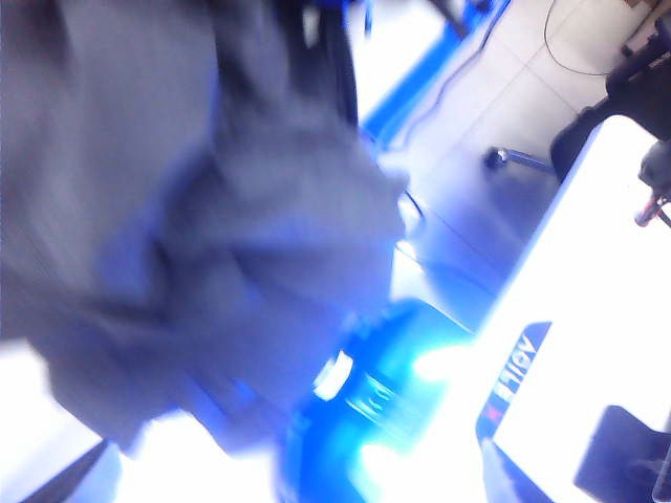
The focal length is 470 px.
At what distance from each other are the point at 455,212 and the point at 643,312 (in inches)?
30.94

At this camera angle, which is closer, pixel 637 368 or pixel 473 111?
pixel 637 368

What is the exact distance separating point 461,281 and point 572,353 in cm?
76.0

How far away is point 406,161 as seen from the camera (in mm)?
1233

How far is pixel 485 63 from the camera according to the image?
1343mm

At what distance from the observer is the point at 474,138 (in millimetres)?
1294

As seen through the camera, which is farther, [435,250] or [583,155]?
[435,250]

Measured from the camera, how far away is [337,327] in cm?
33.9

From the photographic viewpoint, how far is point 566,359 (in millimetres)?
437

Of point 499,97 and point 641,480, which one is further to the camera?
point 499,97

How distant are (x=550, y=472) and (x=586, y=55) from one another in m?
1.419

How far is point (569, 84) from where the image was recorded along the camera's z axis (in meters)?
1.413

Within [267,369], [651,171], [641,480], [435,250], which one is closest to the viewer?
[267,369]

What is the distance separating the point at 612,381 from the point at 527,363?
8.9 cm

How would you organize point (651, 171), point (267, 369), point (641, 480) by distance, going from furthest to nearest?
point (651, 171), point (641, 480), point (267, 369)

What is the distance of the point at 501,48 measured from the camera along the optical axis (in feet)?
4.485

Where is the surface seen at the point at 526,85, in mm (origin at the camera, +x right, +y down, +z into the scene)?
(523, -481, 1372)

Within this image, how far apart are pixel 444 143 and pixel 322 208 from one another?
1.072m

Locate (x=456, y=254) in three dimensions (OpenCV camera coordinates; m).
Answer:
(0.286, 0.003, 1.212)

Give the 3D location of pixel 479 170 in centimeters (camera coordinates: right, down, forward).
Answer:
(36.3, -22.2, 128.1)

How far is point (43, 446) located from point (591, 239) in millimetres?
499

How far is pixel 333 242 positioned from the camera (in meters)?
0.289

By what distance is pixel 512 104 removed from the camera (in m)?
1.346
